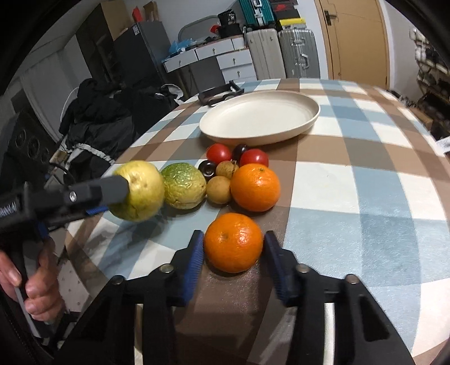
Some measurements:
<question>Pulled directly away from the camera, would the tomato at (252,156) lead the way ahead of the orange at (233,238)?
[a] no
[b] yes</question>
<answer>b</answer>
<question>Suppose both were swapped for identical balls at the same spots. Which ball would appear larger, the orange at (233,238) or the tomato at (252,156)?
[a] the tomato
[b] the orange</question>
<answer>b</answer>
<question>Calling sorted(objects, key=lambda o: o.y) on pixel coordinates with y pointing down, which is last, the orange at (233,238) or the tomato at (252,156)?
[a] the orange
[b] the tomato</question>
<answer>a</answer>
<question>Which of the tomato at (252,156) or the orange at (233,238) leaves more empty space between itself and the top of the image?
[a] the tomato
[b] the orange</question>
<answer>b</answer>
